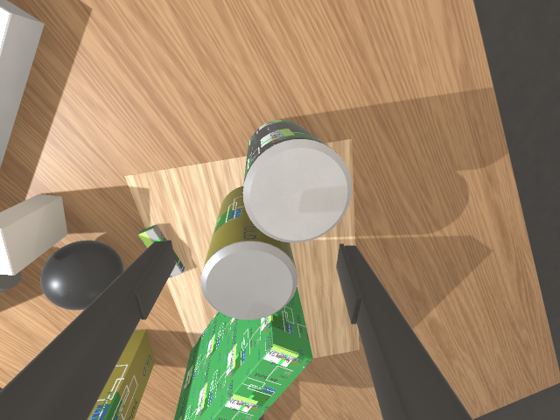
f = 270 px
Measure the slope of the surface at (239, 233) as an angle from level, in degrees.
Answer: 90 degrees
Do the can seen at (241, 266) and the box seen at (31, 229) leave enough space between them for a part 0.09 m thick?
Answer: yes
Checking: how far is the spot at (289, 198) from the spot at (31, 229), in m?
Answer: 0.23 m
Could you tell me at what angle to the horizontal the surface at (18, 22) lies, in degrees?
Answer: 90 degrees
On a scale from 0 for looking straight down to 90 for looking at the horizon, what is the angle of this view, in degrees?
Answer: 24 degrees
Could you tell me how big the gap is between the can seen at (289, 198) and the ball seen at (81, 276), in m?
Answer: 0.16 m
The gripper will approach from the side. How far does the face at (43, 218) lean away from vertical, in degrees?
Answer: 0 degrees
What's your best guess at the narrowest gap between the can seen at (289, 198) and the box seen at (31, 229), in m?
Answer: 0.19 m
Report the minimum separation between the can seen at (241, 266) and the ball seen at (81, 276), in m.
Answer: 0.10 m
